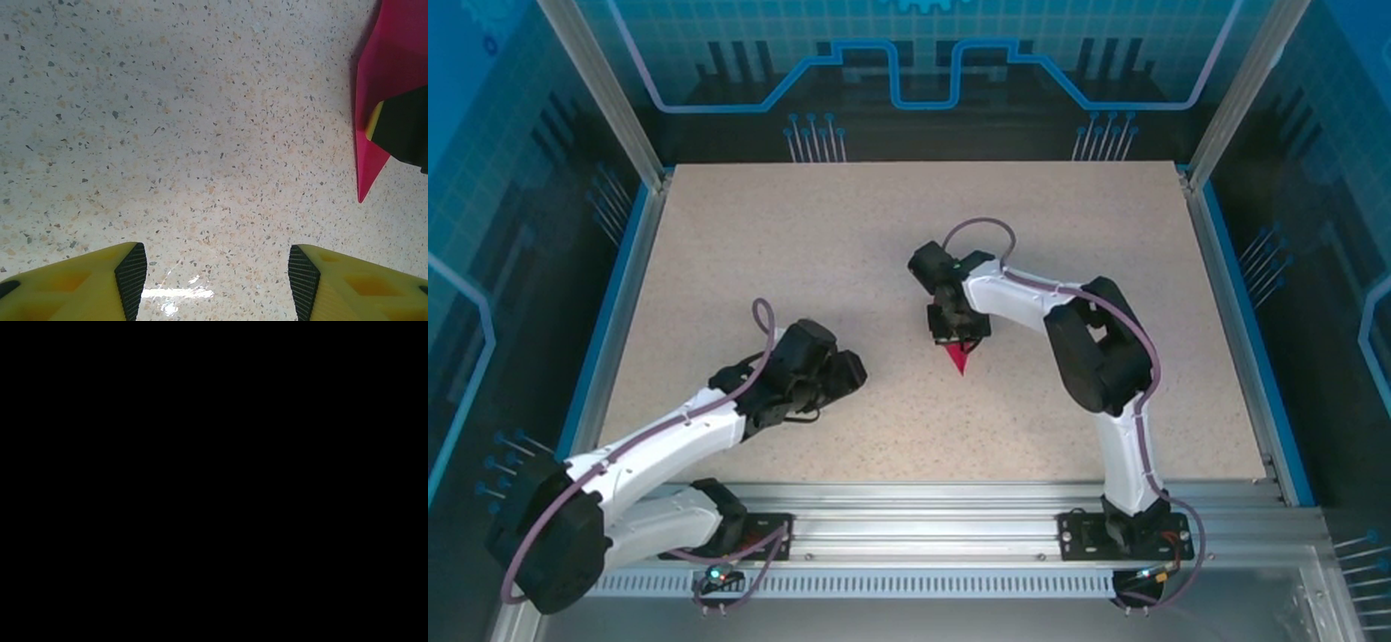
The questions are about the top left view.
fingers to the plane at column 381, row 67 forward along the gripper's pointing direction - 7.8 inches
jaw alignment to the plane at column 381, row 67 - Right 6.2 inches, up 1.6 inches
